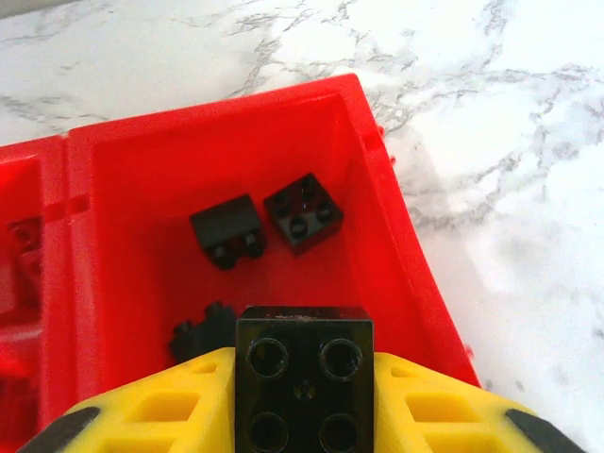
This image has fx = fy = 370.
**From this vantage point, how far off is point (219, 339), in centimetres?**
16.6 cm

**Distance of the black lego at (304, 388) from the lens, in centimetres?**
7.9 cm

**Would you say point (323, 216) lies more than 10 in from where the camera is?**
no

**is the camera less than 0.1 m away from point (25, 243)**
no

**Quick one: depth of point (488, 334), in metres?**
0.192 m

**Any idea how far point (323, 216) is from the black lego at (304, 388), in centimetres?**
12.0 cm

